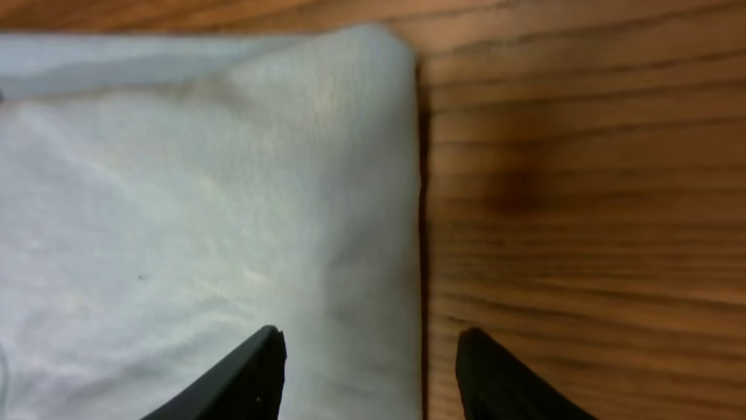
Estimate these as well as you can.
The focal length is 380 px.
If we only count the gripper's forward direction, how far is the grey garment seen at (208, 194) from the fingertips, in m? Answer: 0.066 m
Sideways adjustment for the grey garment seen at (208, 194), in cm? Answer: Left 6.4 cm
